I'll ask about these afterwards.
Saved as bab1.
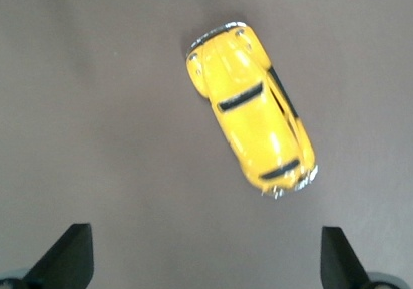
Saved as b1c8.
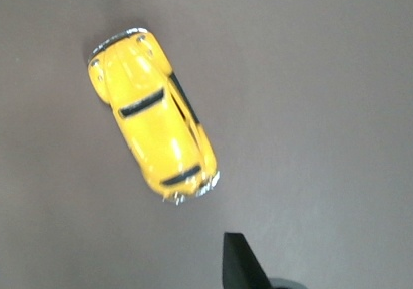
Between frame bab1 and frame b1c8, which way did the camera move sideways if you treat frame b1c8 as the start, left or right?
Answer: left
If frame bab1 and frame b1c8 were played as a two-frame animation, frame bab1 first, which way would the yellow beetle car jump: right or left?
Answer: left
